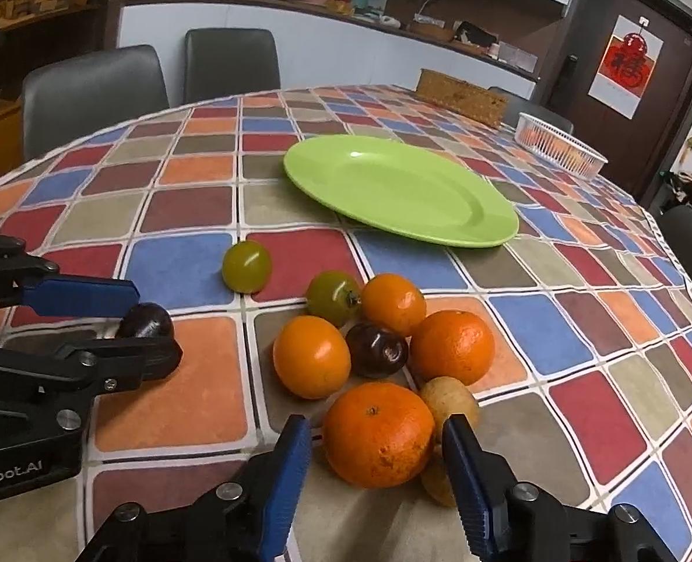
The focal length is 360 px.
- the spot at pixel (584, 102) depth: 171.4 centimeters
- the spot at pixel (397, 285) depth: 17.6 centimeters
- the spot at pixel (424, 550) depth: 10.2 centimeters
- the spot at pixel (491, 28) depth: 162.9 centimeters
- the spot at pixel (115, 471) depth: 10.2 centimeters
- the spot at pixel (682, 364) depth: 23.3 centimeters
